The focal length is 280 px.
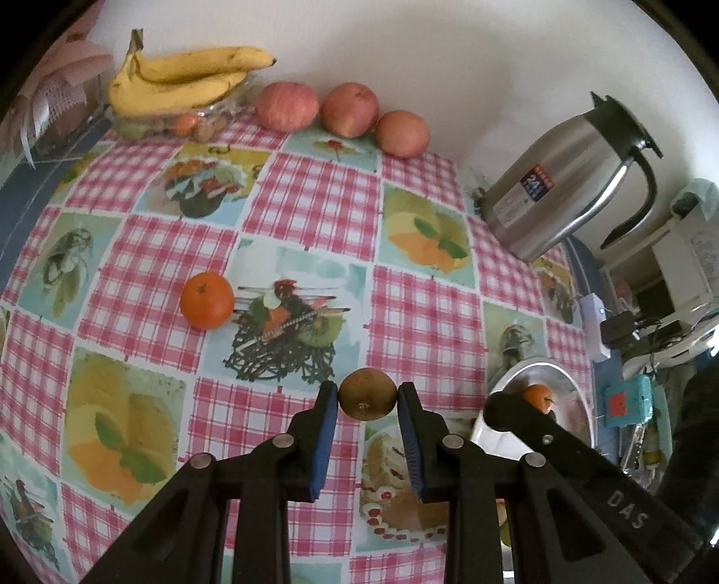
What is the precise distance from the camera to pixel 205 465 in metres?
0.063

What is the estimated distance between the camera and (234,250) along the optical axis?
0.203 metres

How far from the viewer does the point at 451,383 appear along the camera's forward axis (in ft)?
0.745

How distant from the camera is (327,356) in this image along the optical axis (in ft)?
0.658

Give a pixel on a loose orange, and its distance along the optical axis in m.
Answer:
[207,299], 0.154 m

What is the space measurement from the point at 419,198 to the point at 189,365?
288 millimetres

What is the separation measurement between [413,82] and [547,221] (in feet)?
0.834

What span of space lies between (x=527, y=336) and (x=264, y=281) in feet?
0.944

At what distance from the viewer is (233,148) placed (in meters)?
0.241

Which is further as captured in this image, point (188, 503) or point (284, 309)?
point (284, 309)

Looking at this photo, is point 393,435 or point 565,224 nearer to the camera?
point 393,435

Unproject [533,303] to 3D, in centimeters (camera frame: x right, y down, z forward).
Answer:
(22.0, -1.7, 31.0)

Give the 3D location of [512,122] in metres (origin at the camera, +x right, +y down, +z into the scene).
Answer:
(0.227, -0.296, 0.298)

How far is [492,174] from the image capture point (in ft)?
1.287

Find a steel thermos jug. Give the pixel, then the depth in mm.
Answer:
[571, 179], 221 mm

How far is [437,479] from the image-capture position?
6.7 cm

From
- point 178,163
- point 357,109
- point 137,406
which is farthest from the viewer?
point 357,109

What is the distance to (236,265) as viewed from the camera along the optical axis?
0.200 m

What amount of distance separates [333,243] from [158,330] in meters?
0.163
